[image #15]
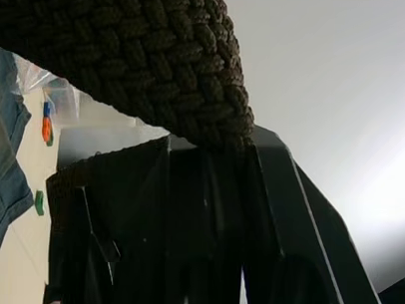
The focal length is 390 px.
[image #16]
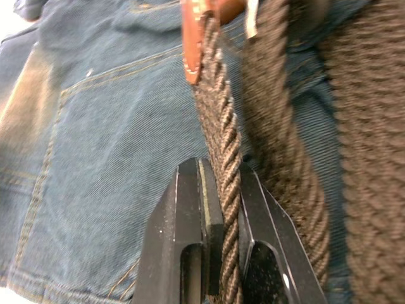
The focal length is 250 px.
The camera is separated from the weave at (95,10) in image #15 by 7.3 cm.
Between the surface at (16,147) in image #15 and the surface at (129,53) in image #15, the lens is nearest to the surface at (129,53) in image #15.
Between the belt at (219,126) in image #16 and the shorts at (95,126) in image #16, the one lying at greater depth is the shorts.
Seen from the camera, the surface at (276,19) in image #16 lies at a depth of 8.2 cm.
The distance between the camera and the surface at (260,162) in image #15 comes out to 7.2 cm.
